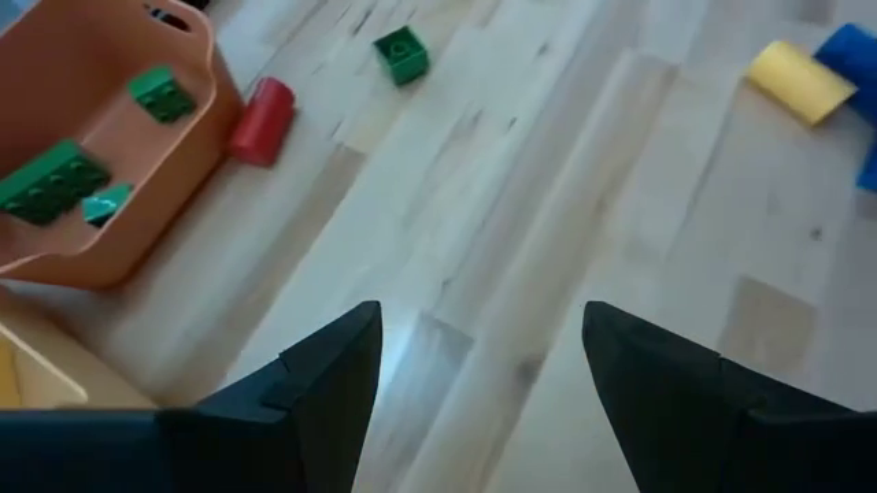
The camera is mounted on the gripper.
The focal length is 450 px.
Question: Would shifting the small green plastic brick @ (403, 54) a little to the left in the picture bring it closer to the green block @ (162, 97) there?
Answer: Yes.

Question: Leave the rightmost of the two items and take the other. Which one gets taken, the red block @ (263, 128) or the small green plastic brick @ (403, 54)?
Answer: The red block.

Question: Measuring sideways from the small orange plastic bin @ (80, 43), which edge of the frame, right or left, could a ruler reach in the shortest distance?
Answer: Left.

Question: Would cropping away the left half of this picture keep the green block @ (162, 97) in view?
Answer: No.

